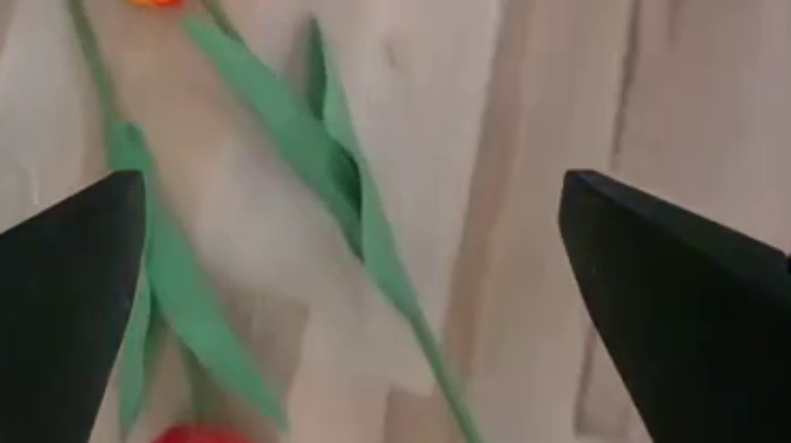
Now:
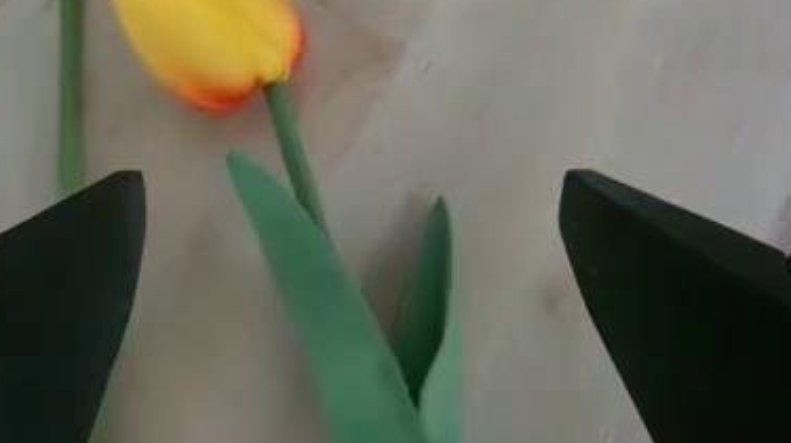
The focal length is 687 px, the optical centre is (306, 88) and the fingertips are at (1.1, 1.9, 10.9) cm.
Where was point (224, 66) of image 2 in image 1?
out of view
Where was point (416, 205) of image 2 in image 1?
[298, 22]
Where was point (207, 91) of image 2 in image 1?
out of view
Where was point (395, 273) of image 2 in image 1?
[294, 58]
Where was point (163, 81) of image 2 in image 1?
out of view
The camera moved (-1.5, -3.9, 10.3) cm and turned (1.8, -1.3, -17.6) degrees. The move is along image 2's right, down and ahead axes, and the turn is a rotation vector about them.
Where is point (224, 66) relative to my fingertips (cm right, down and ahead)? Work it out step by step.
Same point in image 1: out of view, so can't triangulate
Depth by eye ≈ 13.7 cm
Right of the camera = (x − centre x) × depth ÷ focal length = (224 − 306) × 13.7 ÷ 687 = -1.6 cm
Down from the camera = (y − centre y) × depth ÷ focal length = (66 − 88) × 13.7 ÷ 687 = -0.4 cm
Offset = (right, down, depth) − fingertips = (-1.6, -0.4, 13.7) − (1.1, 1.9, 10.9) = (-2.7, -2.3, 2.8) cm
Between the fingers? no
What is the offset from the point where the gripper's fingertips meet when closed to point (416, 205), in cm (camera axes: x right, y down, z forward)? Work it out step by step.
Same point in image 1: (298, 22)
Lens distortion: small
Corrected for the turn = (298, 22) rotated by (-1.8, 1.3, 17.6) degrees = (330, 46)
Shift in y = 46 − 205 = -159 px
Pixels from centre = 46 − 88 = -42 px
Depth = (focal length × move down − pixels from centre × move ahead) ÷ shift = (687 × (-3.9) − (-42) × 10.3) ÷ (-159) = (-2679.3 − (-432.6)) ÷ (-159) = -2246.7 ÷ (-159) = 14.1 cm
Right of the camera = (x − centre x) × depth ÷ focal length = (416 − 306) × 14.1 ÷ 687 = 2.3 cm
Down from the camera = (y − centre y) × depth ÷ focal length = (205 − 88) × 14.1 ÷ 687 = 2.4 cm
Offset = (right, down, depth) − fingertips = (2.3, 2.4, 14.1) − (1.1, 1.9, 10.9) = (1.2, 0.5, 3.2) cm
Between the fingers? no
